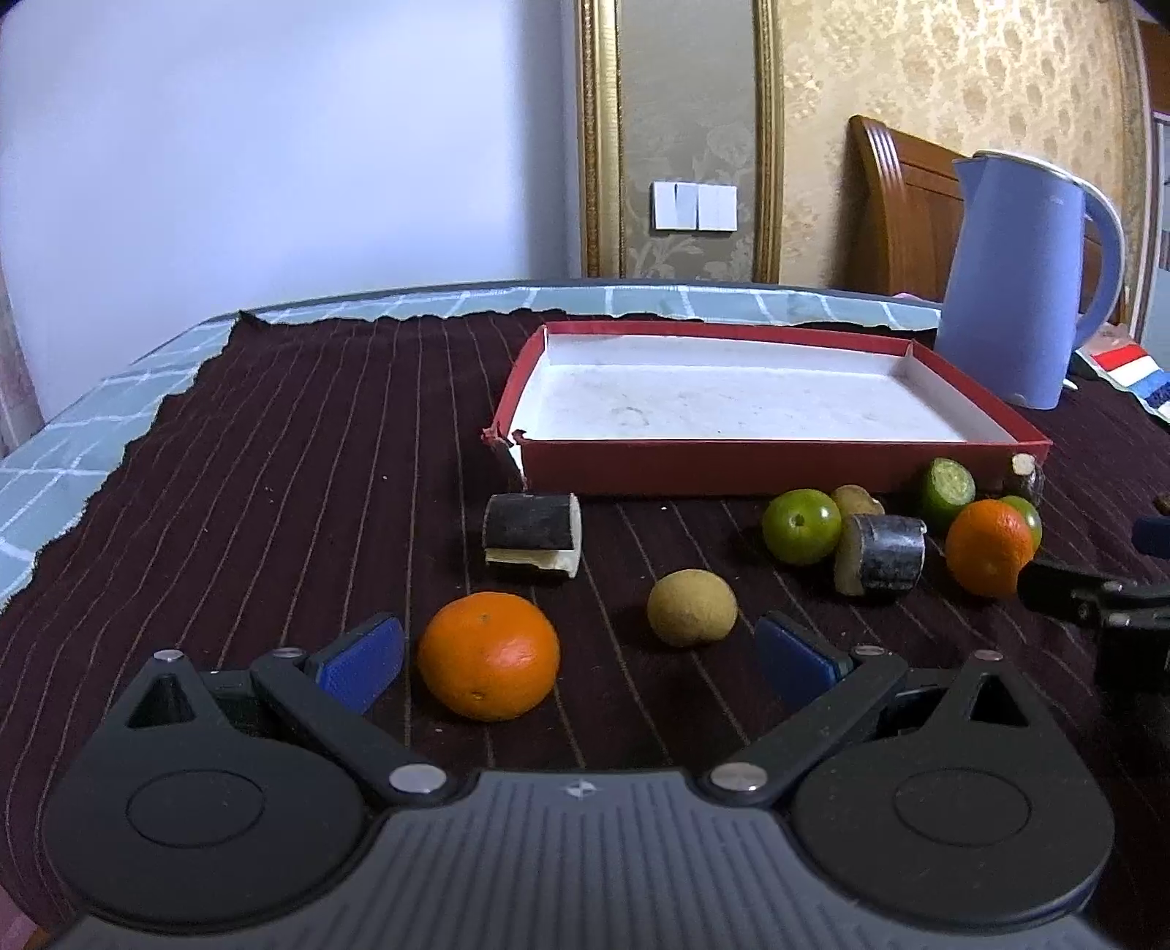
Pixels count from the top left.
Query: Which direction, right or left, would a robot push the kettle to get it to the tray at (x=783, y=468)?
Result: left
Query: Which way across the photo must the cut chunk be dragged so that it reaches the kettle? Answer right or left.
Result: right
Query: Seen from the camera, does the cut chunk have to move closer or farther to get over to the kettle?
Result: farther
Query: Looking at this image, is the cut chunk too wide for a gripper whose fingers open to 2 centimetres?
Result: yep
